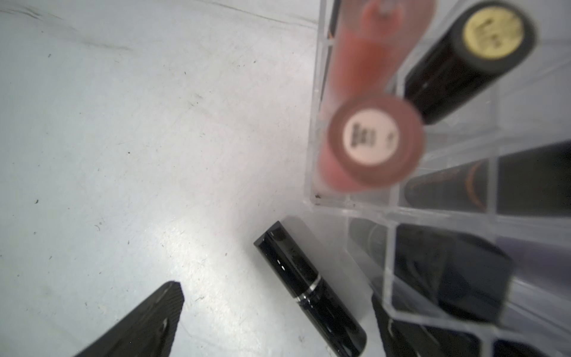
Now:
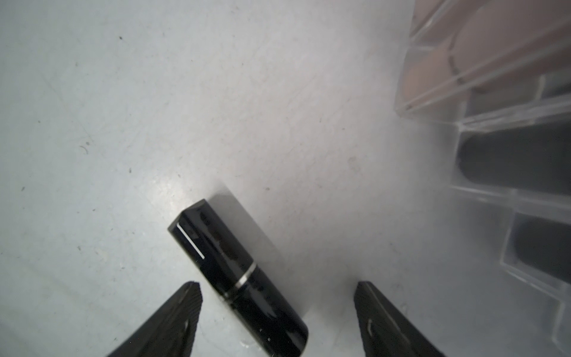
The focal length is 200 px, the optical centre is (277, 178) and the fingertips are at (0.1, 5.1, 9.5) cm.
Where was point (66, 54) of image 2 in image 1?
[92, 163]
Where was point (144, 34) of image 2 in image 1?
[144, 150]
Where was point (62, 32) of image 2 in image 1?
[91, 149]
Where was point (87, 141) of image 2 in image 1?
[100, 221]
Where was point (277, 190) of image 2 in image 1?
[231, 255]
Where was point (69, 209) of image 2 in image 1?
[81, 273]
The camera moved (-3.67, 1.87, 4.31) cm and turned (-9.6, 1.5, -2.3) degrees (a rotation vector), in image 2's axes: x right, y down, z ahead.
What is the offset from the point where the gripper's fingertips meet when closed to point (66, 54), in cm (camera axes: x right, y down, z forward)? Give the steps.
In image 1: (92, 163)
Lens distortion: small, but non-square pixels can throw off triangulation
Depth by eye: about 10.5 cm
Right of the camera: about -11.1 cm
Down from the camera: about -6.1 cm
From the fingertips = (right, down, depth) - fingertips = (-11.1, -6.1, 10.5) - (0.1, 5.1, 9.5) = (-11.2, -11.2, 1.0) cm
Between the fingers? no
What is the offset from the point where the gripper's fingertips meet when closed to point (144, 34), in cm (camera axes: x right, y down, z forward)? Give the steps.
In image 1: (144, 150)
Lens distortion: small, but non-square pixels can throw off triangulation
Depth by eye: about 10.0 cm
Right of the camera: about -6.7 cm
Down from the camera: about -6.7 cm
From the fingertips = (right, down, depth) - fingertips = (-6.7, -6.7, 10.0) - (0.1, 5.1, 9.5) = (-6.8, -11.8, 0.5) cm
Between the fingers? no
